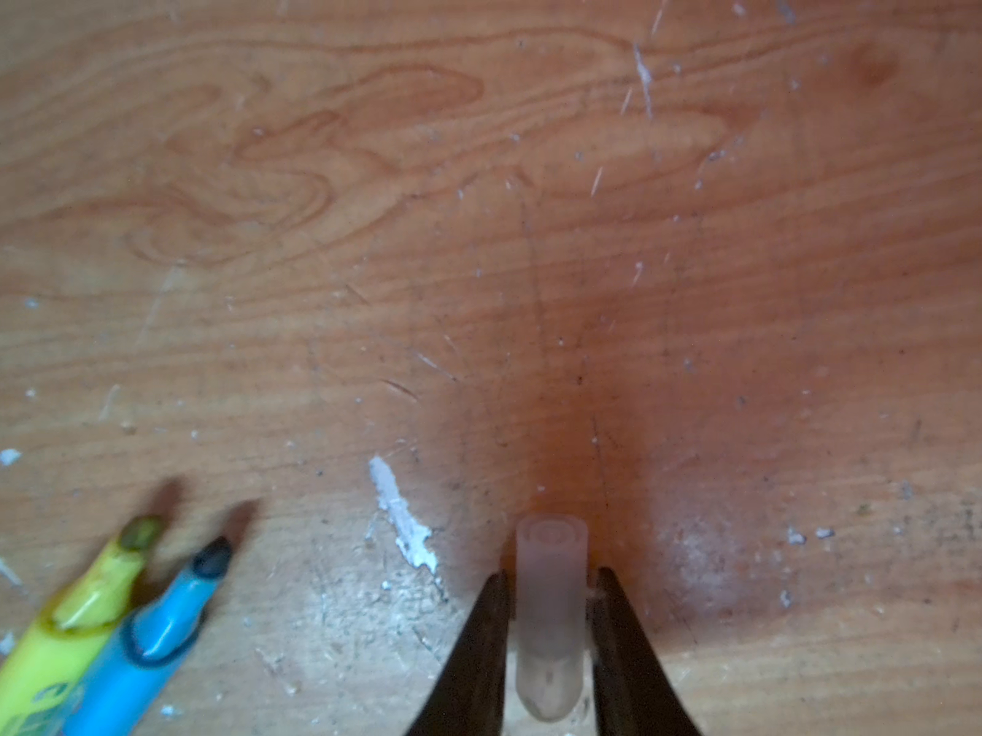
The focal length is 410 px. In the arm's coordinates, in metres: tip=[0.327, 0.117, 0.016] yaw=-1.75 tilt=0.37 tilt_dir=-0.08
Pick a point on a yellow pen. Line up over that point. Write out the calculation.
Yellow pen: pixel (64, 640)
Spot straight below the gripper: (547, 591)
Gap right in the picture ≈ -0.100 m
Gap up in the picture ≈ -0.005 m
Picture right, in the arm's axes = (cos(yaw), sin(yaw)) = (cos(-1.75), sin(-1.75)) = (-0.178, -0.984)
Picture up, in the arm's axes = (-sin(yaw), cos(yaw)) = (0.984, -0.178)
Move = gap right · picture right + gap up · picture up = -0.100 · (-0.178, -0.984) + (-0.005) · (0.984, -0.178) = (0.013, 0.099) m
Target = tip + move = (0.327, 0.117) + (0.013, 0.099) = (0.340, 0.216) m
Length of the move = √(0.013² + 0.099²) = 0.100 m
Already lined up (within 0.02 m)? 0.100 ≥ 0.02, so no
